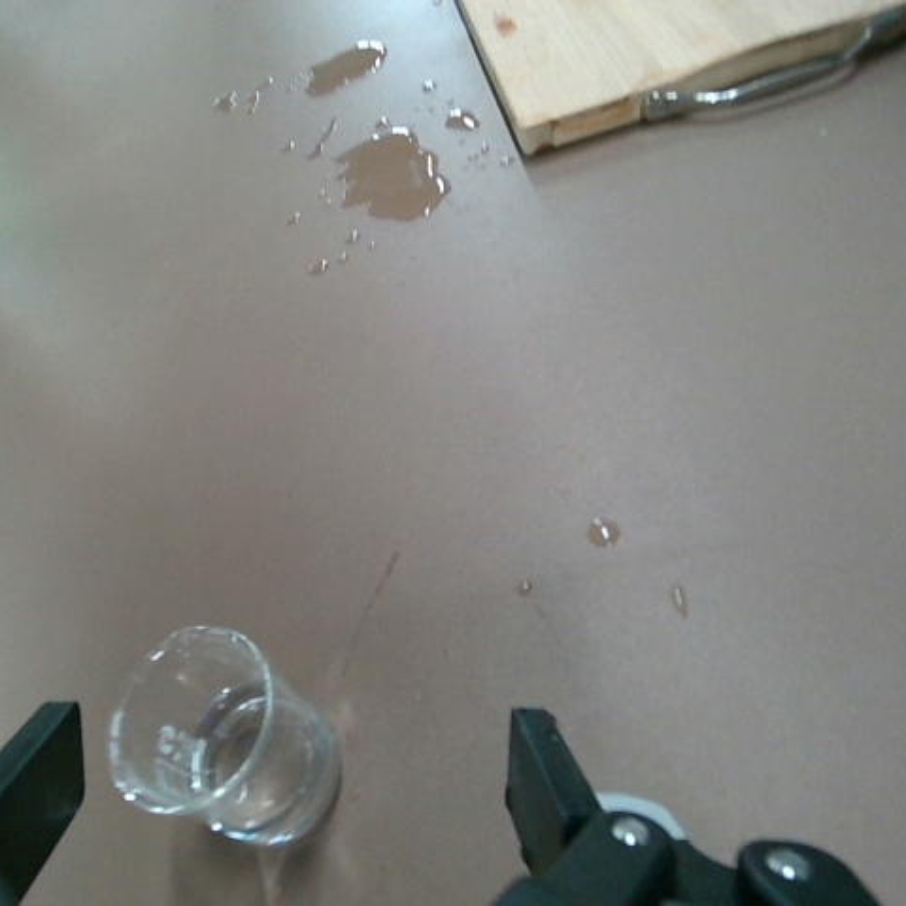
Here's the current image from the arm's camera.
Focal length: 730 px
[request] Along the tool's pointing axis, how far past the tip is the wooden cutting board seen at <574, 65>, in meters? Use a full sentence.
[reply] Counting only the direction the gripper points, the wooden cutting board seen at <574, 65> is ahead of the jaw tips by 0.256 meters.
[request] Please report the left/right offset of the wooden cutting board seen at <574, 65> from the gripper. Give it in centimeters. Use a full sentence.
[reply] The TCP must translate sideways to align with the wooden cutting board seen at <574, 65>, by 13.4 centimeters to the right.
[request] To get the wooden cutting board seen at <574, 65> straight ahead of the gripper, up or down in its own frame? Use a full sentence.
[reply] To aim directly at the wooden cutting board seen at <574, 65>, the end effector must shift, in its own frame, up.
